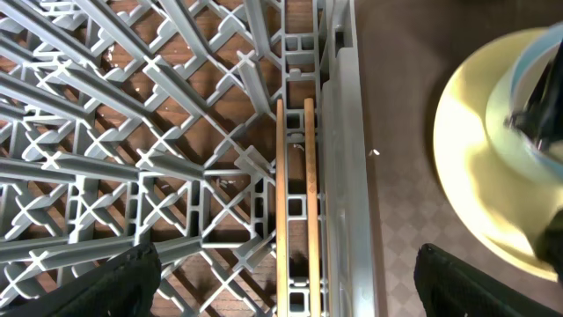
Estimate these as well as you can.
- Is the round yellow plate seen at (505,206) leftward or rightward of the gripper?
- right
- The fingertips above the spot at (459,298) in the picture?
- yes
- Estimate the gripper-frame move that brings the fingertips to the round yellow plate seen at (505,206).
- right 6.7 inches, then down 2.2 inches, then forward 4.3 inches
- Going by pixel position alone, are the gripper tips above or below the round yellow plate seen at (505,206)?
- below
